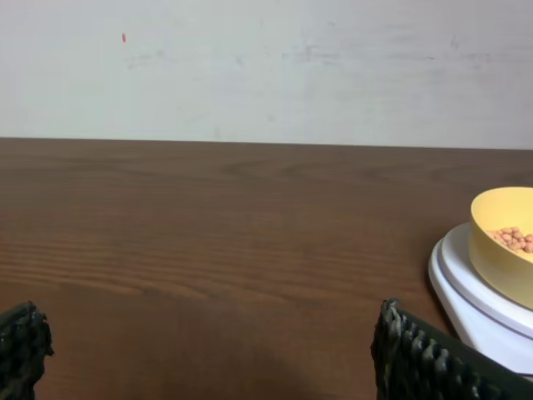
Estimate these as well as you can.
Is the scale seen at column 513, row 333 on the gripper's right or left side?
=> right
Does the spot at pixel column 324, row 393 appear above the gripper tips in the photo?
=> no
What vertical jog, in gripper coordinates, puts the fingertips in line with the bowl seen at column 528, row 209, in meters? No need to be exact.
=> 0.07 m down
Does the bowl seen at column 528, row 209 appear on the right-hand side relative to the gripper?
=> yes
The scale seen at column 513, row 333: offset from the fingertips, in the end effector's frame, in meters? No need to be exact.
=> 0.21 m right, 0.12 m down, 0.12 m forward
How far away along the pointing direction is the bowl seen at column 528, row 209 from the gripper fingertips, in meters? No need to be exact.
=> 0.20 m
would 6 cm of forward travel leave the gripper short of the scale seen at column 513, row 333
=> yes
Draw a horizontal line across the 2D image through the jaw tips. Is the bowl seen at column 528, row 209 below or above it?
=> above
